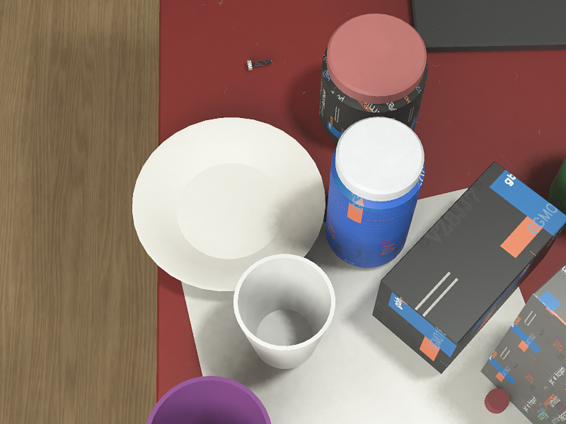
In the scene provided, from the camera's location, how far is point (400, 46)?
742 millimetres

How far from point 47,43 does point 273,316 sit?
1.167 m

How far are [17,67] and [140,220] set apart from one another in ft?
3.529

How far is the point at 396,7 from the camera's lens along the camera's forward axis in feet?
2.875

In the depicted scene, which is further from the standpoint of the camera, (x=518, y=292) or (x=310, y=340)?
(x=518, y=292)

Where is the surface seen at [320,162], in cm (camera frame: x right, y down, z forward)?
(3.2, -4.2, 80.8)

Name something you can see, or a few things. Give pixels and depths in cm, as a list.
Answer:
- jar (372, 73): 73.2 cm
- plate (226, 201): 78.6 cm

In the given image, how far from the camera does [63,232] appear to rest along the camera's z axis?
159.2 centimetres

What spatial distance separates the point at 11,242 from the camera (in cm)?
158.6

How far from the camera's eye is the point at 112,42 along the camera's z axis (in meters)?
1.756

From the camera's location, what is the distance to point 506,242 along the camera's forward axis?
689 mm

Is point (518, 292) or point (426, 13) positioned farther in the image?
point (426, 13)

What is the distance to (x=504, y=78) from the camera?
84.3 centimetres

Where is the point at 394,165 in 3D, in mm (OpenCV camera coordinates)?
(76, -32, 650)

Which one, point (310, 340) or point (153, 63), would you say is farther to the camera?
point (153, 63)

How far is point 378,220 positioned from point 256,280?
98 millimetres

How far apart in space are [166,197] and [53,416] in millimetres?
796

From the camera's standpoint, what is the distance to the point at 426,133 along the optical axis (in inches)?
32.25
